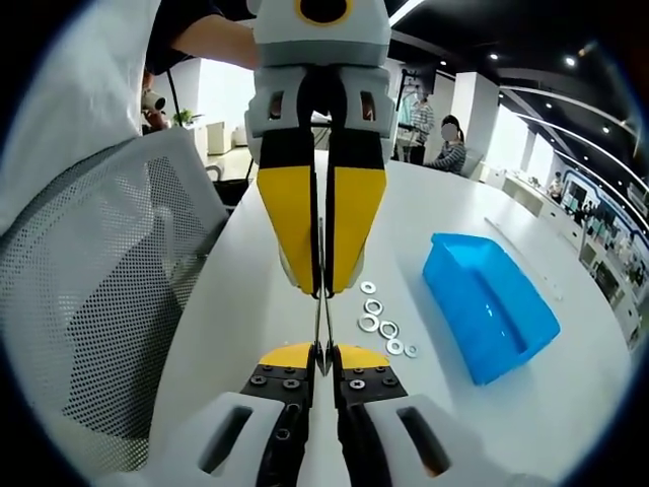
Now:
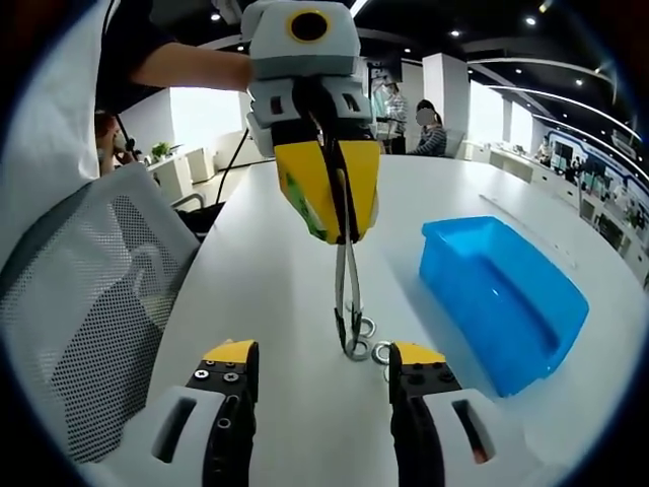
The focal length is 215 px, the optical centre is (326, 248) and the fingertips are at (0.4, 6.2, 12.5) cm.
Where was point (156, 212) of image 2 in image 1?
[194, 179]
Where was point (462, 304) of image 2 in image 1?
[453, 305]
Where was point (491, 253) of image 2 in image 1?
[484, 269]
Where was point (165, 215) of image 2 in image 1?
[202, 183]
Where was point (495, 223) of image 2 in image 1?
[492, 245]
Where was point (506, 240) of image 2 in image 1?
[499, 262]
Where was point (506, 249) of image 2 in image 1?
[497, 268]
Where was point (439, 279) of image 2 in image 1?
[438, 281]
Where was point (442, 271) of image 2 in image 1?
[441, 275]
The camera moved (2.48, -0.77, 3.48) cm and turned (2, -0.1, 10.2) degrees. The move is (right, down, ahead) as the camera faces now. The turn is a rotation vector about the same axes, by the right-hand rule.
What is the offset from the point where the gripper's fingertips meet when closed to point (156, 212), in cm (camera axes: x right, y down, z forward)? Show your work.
Same point in image 1: (194, 179)
Lens distortion: too large to triangulate
Depth ~ 21.3 cm
Right of the camera ~ -22.1 cm
Down from the camera ~ -4.6 cm
Offset = (right, down, depth) - fingertips = (-22.1, -4.6, 21.3) - (0.4, 6.2, 12.5) = (-22.5, -10.8, 8.8) cm
Between the fingers? no
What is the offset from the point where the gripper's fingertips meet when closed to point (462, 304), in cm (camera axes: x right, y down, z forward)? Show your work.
Same point in image 1: (453, 305)
Lens distortion: too large to triangulate
Depth ~ 13.9 cm
Right of the camera ~ 10.7 cm
Down from the camera ~ 4.4 cm
Offset = (right, down, depth) - fingertips = (10.7, 4.4, 13.9) - (0.4, 6.2, 12.5) = (10.3, -1.8, 1.4) cm
Between the fingers? no
